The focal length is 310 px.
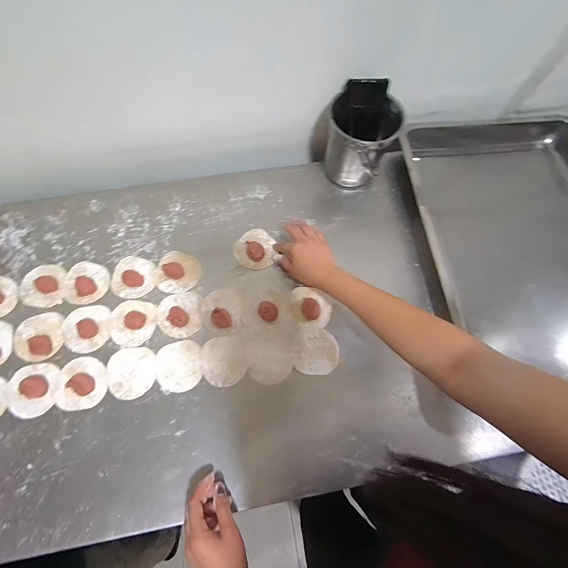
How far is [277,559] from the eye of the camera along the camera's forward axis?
103.3cm

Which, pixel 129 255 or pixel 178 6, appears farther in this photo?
pixel 178 6

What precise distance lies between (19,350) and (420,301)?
2.310ft

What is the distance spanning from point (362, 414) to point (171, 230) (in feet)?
1.59

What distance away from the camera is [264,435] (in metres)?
0.48

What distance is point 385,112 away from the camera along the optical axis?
58.7cm

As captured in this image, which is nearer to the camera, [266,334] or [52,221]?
[266,334]

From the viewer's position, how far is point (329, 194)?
64.8 centimetres

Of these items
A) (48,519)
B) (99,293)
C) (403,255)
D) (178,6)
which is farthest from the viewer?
(178,6)

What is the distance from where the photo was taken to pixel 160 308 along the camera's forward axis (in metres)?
0.54

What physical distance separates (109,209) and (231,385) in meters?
0.43

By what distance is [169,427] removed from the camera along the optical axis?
0.48m

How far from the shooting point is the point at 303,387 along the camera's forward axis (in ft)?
1.66

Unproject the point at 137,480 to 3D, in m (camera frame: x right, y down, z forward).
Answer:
(-0.220, 0.295, 0.448)

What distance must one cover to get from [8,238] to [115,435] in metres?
0.44

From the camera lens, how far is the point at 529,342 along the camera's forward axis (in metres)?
0.56

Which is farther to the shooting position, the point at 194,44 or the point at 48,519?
the point at 194,44

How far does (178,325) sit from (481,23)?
79.6 centimetres

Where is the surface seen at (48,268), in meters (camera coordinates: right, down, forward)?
(-0.439, -0.029, 0.554)

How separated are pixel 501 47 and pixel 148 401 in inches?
35.98

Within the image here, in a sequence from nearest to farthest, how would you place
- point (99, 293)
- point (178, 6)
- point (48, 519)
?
point (48, 519), point (99, 293), point (178, 6)

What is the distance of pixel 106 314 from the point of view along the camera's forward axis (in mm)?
531

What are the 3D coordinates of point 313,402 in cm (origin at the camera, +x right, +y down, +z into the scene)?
(4.8, 19.3, 50.0)
